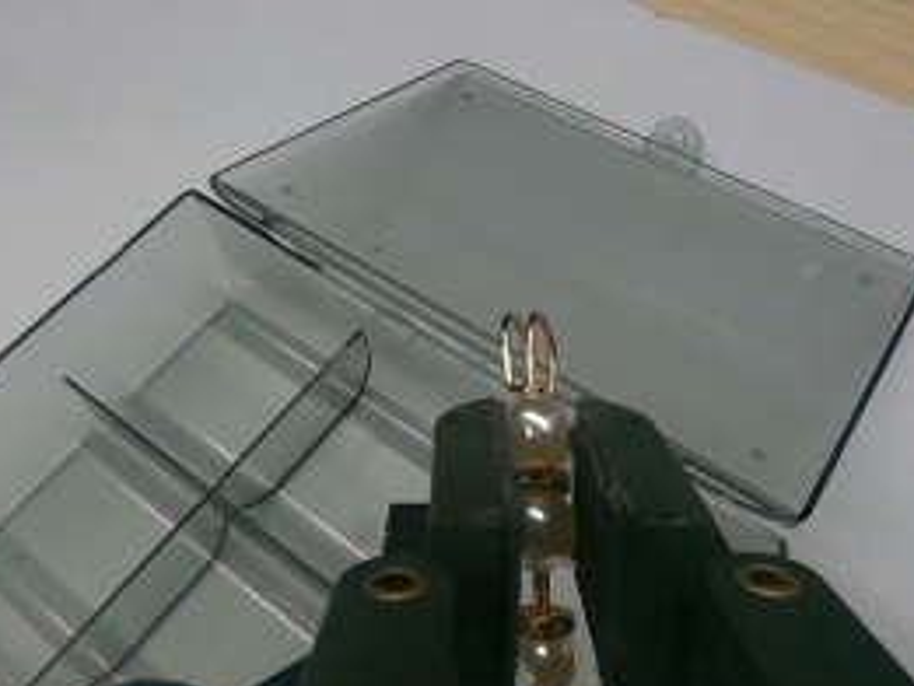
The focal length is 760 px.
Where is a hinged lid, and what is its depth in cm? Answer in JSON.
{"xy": [471, 197], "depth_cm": 26.4}
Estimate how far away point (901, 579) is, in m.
0.193
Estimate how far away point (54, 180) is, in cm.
28.5
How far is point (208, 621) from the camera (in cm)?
20.0
